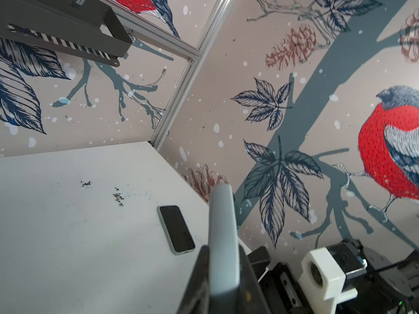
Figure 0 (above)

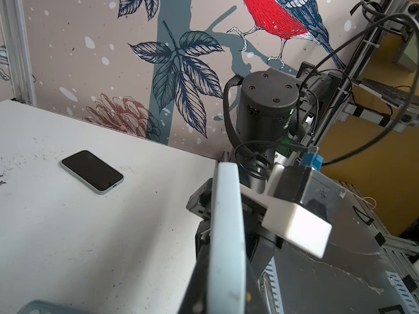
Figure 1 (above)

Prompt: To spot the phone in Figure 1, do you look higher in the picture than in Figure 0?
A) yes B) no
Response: A

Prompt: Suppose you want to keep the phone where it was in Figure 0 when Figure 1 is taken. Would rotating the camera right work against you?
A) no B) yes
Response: B

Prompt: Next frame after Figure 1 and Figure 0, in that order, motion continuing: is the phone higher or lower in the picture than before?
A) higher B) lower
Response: B

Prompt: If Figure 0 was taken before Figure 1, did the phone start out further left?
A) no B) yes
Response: A

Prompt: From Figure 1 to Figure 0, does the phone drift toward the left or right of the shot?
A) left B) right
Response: B

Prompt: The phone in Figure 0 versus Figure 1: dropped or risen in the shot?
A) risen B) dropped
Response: B

